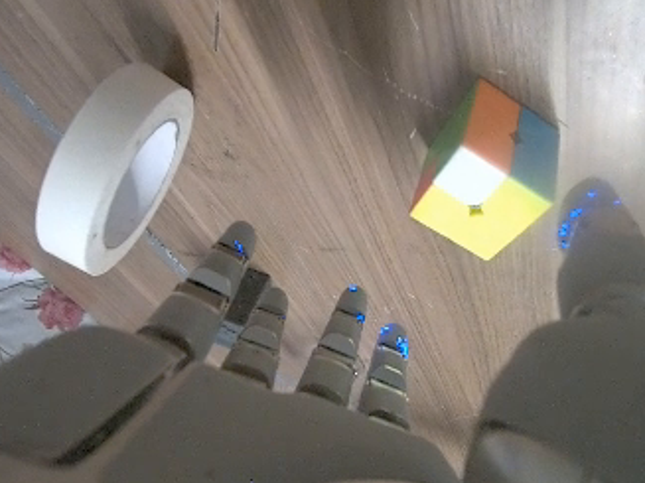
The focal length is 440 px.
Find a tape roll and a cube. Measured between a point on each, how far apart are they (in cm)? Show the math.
Tape roll: at (119, 150), depth ≈ 20.3 cm
Cube: at (492, 164), depth ≈ 18.4 cm
Gap across the image ≈ 16.6 cm
Depth gap = 20.3 − 18.4 = 1.9 cm
Distance = √(gap across the image² + depth gap²) = √(16.6² + 1.9²) = 16.7 cm
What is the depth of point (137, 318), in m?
0.582
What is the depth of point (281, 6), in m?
0.212
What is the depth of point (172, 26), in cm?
23.8
